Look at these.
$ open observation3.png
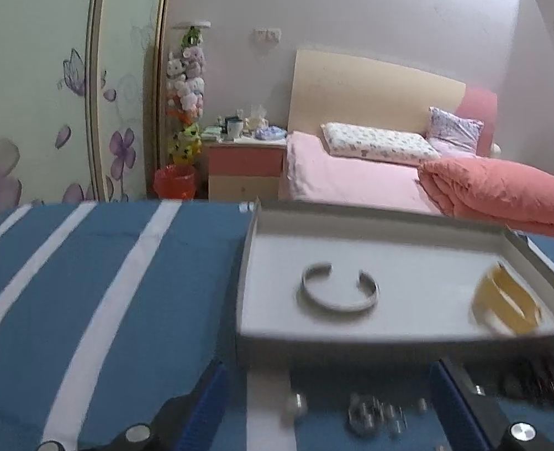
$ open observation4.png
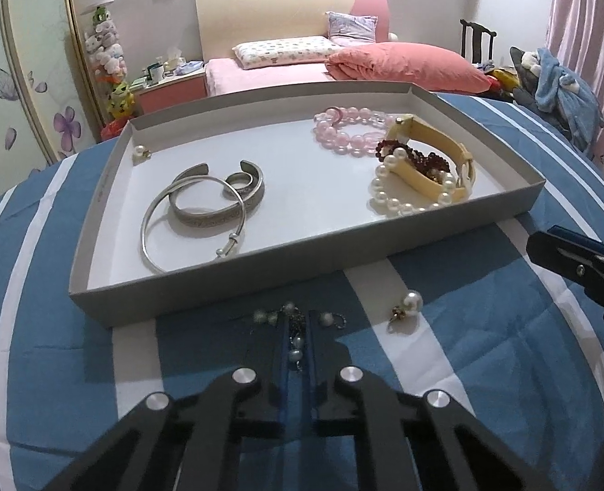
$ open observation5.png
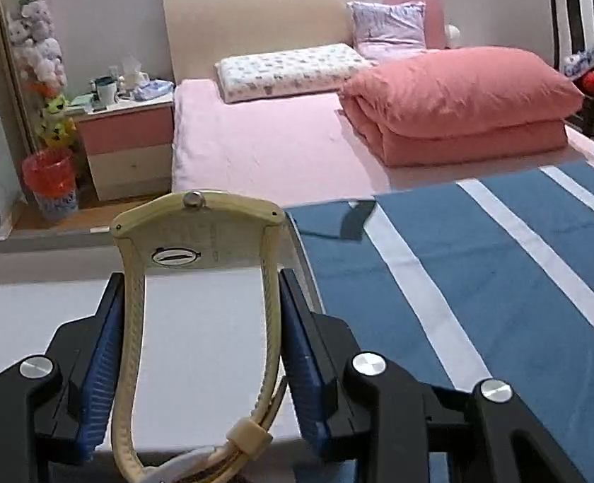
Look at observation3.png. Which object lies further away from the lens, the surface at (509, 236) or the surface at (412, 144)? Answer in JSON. {"value": "surface at (412, 144)"}
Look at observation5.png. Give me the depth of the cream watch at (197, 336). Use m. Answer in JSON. {"value_m": 0.29}
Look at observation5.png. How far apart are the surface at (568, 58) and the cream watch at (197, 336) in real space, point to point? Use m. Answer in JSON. {"value_m": 2.44}
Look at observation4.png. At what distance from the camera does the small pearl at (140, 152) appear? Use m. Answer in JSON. {"value_m": 0.22}
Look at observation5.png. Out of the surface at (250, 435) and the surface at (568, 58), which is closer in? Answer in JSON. {"value": "surface at (250, 435)"}
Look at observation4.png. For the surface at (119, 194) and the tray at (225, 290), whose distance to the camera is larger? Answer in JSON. {"value": "surface at (119, 194)"}
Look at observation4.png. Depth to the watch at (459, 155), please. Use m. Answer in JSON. {"value_m": 0.18}
